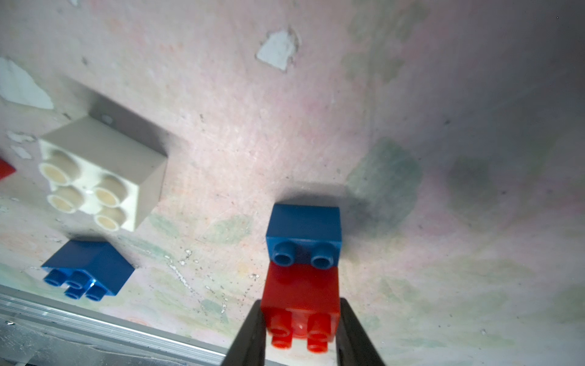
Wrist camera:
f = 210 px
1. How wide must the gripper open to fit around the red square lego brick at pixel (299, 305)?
3.2 centimetres
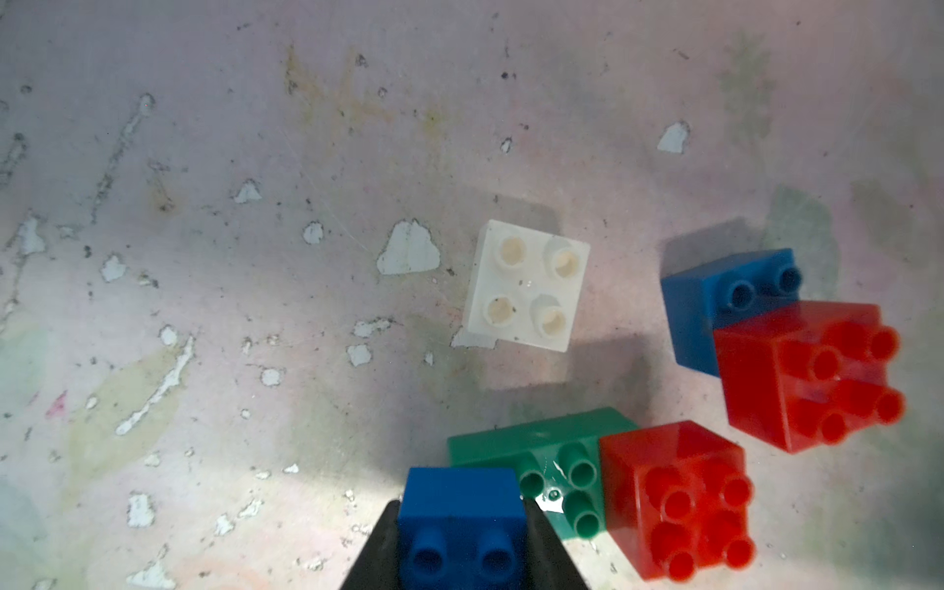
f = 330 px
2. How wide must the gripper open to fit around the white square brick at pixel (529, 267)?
3.2 centimetres
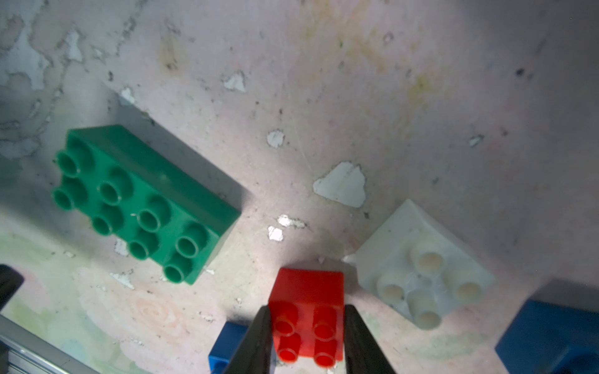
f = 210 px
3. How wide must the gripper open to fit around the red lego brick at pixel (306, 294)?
3.0 centimetres
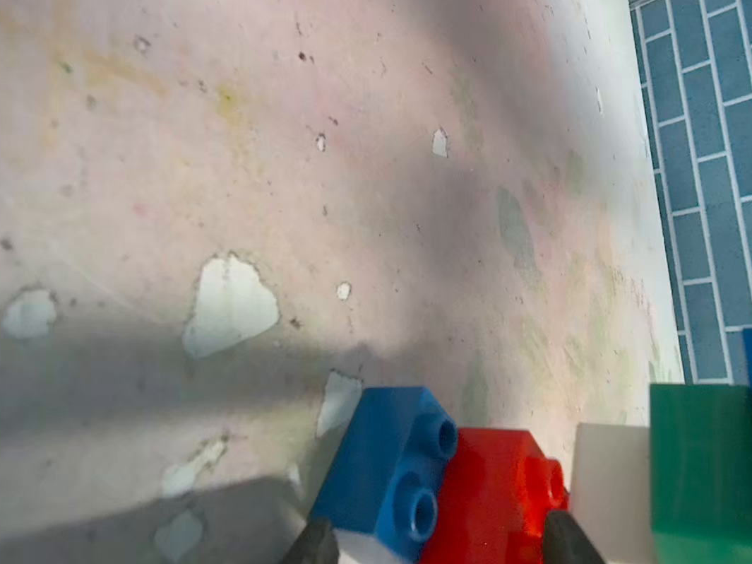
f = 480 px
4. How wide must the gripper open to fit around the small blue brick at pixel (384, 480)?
2.3 centimetres
